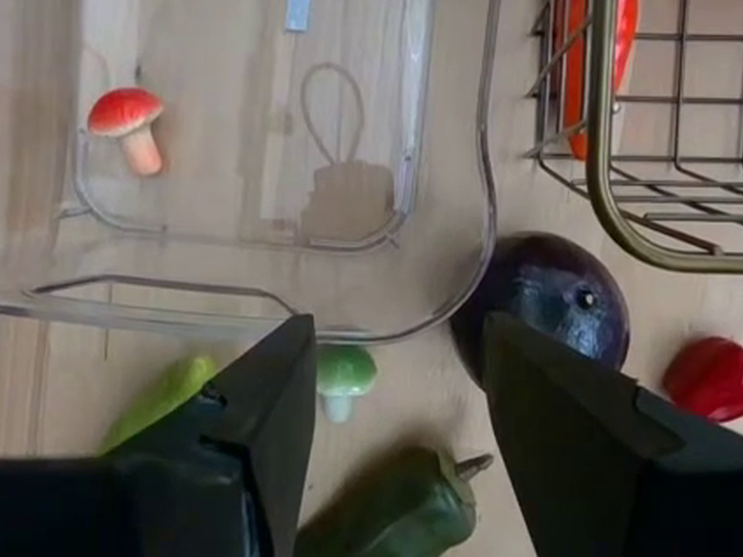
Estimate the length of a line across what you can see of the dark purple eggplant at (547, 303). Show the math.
Physical span ~ 6.1 cm
Endpoints: (454, 314), (623, 295)
Span in pixels = sqrt((623 - 454)**2 + (314 - 295)**2) = 170 px
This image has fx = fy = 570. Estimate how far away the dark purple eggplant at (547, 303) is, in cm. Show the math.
Distance = focal length * physical span / span in pixels = 570 * 6.1 / 170 = 20.5 cm
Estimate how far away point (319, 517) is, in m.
0.253
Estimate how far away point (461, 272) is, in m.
0.244
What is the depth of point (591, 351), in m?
0.193
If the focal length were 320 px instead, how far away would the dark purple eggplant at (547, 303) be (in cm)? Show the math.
Distance = focal length * physical span / span in pixels = 320 * 6.1 / 170 = 11.5 cm
